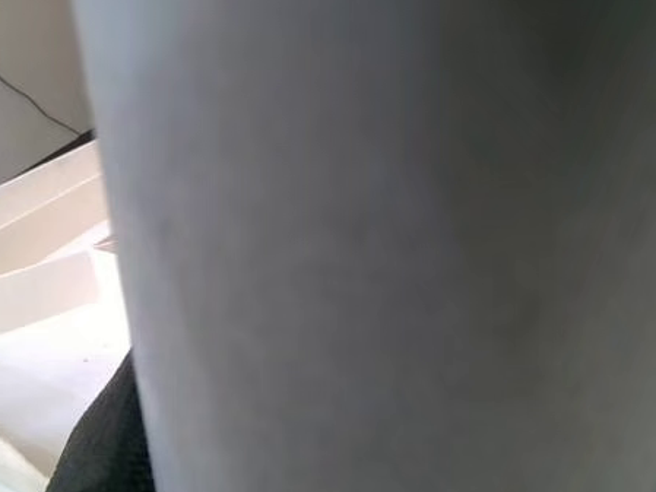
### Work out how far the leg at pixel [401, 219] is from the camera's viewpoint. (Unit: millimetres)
48mm

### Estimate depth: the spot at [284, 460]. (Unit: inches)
2.3in

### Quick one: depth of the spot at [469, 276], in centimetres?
5.0cm

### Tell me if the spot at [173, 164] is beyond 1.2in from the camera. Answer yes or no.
yes

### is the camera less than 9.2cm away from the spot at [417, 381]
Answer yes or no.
yes

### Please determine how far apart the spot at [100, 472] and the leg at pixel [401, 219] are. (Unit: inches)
1.7in

